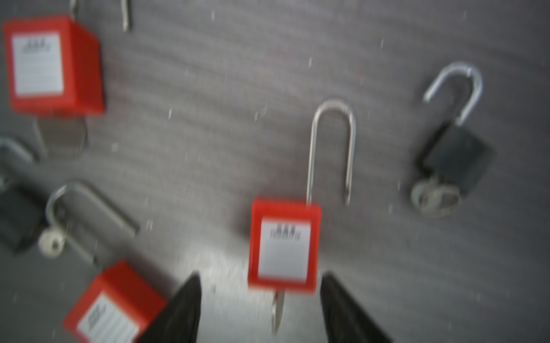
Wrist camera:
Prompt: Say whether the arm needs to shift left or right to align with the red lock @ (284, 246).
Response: Right.

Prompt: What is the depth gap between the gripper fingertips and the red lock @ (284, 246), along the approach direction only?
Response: 1.6cm.

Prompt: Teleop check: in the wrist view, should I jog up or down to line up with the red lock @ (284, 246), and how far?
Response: Up 0.6cm.

